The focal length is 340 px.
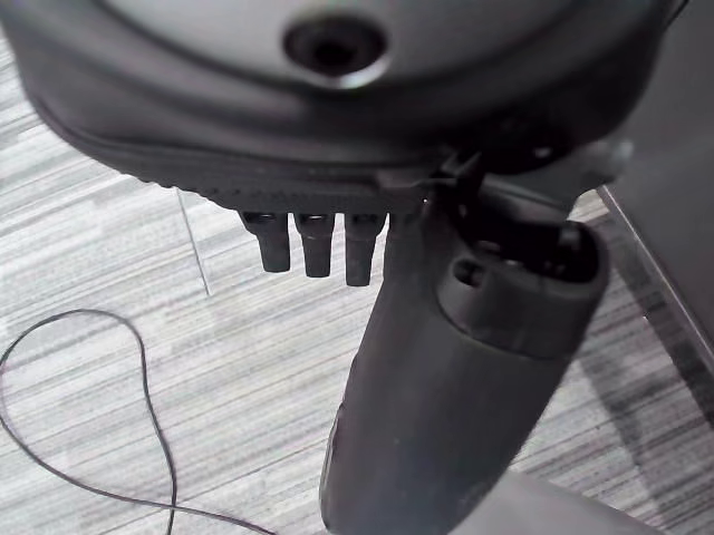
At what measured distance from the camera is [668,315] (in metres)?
0.586

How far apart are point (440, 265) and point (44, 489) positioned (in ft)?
2.827

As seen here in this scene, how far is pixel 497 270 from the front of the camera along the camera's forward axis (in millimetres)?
62

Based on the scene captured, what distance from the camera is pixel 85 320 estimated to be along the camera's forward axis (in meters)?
0.658

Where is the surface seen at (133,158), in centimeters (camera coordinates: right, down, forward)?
(-4.0, -2.2, 6.0)

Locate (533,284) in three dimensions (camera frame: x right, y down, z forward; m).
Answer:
(0.032, 0.001, 0.061)

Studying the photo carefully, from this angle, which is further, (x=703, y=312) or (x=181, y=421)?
(x=181, y=421)

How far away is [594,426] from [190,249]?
801 millimetres

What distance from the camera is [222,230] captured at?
27.03 inches

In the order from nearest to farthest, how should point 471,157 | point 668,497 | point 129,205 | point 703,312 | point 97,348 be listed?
point 471,157 → point 703,312 → point 668,497 → point 97,348 → point 129,205

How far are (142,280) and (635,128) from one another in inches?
31.30

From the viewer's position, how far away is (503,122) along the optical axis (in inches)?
2.02

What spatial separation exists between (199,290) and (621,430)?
2.580 ft

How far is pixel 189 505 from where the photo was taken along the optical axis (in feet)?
1.857

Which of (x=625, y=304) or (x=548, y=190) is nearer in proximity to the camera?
(x=548, y=190)

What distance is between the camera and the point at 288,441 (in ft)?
1.900

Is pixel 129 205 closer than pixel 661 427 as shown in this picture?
No

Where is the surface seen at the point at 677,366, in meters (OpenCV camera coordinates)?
(0.547, 0.147, 0.566)

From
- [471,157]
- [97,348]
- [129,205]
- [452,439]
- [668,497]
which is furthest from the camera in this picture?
[129,205]

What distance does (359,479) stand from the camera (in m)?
0.110

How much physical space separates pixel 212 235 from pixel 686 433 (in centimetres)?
91.5

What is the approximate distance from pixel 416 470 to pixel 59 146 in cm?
103.7

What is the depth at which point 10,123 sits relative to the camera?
0.795 metres
